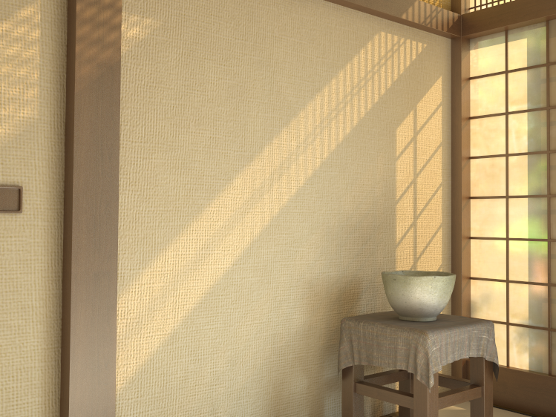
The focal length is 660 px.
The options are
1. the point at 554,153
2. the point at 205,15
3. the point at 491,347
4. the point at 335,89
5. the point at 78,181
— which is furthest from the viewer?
the point at 554,153

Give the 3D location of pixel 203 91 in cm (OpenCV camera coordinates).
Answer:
(-33, -52, 292)

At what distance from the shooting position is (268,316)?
316cm

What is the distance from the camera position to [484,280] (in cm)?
404

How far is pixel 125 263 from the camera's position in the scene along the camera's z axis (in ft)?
8.76

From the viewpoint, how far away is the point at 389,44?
3.76 metres

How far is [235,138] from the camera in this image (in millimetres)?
3037

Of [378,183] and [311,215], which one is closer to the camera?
[311,215]

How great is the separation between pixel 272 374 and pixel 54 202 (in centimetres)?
135

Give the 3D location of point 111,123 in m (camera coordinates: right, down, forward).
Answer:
(-0.65, -0.33, 2.55)

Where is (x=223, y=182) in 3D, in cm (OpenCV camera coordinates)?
(-25, -12, 299)

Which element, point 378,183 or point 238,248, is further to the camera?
point 378,183

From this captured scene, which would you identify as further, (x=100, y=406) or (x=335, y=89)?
(x=335, y=89)

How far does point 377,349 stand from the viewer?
3.09m

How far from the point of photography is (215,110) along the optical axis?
2.97 meters

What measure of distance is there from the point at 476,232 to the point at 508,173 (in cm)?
42

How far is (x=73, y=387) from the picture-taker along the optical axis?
2.45 meters

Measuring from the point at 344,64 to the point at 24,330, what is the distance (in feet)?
6.84

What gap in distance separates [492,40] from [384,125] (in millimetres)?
950

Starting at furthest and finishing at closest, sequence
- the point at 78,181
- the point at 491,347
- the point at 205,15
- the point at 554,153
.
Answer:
the point at 554,153 > the point at 491,347 > the point at 205,15 > the point at 78,181

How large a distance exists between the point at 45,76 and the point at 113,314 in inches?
37.2

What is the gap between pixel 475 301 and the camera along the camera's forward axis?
161 inches

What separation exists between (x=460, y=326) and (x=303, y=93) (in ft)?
4.46
